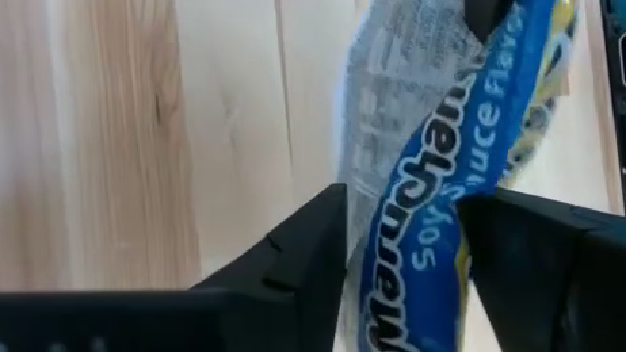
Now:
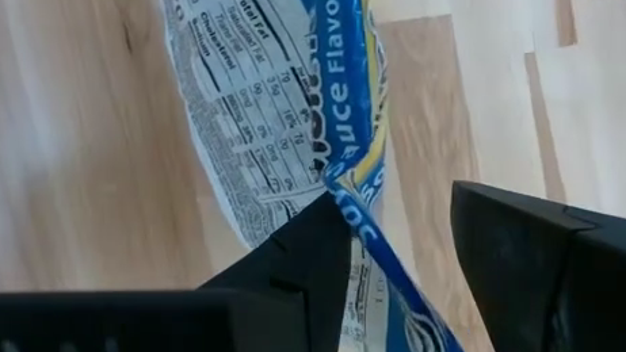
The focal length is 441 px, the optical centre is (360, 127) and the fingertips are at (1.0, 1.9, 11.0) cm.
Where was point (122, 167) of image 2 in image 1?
[135, 228]
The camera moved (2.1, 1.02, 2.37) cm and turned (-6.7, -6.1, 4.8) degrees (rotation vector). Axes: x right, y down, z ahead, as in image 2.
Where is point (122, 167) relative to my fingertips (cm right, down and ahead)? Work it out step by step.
Match in image 1: (135, 228)
Lens distortion: small
Without the rotation = (135, 228) rotated by (6.7, 6.1, -4.8) degrees = (202, 187)
Disparity in x = 202 - 122 = 80 px
Pixels from centre = 202 - 360 = -158 px
Depth = (focal length * move right - pixels from centre * move ahead) / disparity = (441 * 2.1 - (-158) * 2.37) / 80 = (926.1 - (-374.46)) / 80 = 1300.56 / 80 = 16.3 cm
Right of the camera = (x - centre x) * depth / focal length = (122 - 360) * 16.3 / 441 = -8.8 cm
Down from the camera = (y - centre y) * depth / focal length = (167 - 127) * 16.3 / 441 = 1.5 cm
Offset = (right, down, depth) - fingertips = (-8.8, 1.5, 16.3) - (1.0, 1.9, 11.0) = (-9.8, -0.4, 5.3) cm
Between the fingers? no
